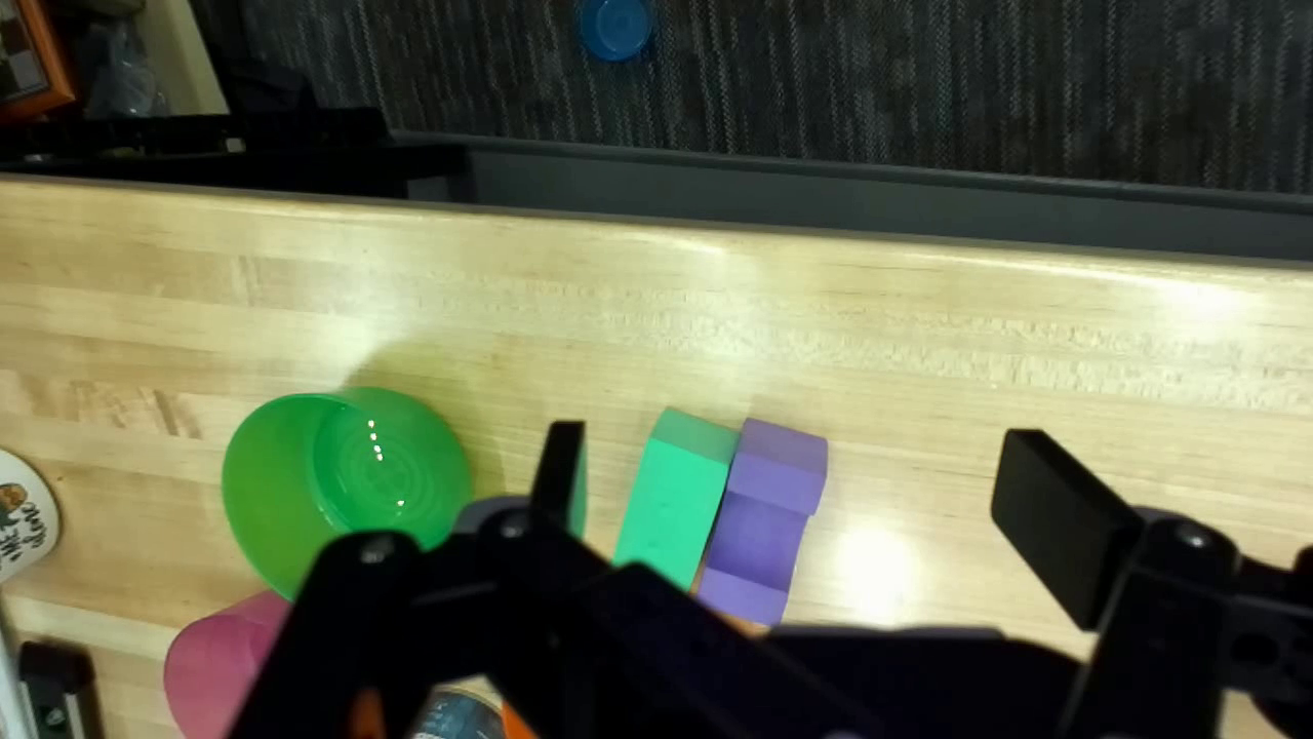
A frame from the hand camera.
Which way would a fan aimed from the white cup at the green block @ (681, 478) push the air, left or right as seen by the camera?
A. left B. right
B
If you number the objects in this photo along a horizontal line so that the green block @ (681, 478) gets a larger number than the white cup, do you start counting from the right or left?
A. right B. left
B
